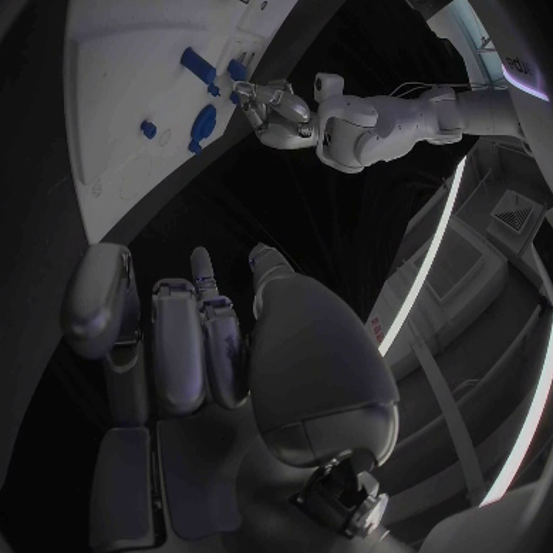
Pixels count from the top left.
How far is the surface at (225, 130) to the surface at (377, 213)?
34.1 inches.
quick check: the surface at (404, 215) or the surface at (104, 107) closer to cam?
The surface at (104, 107).
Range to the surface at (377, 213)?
38.0 inches.
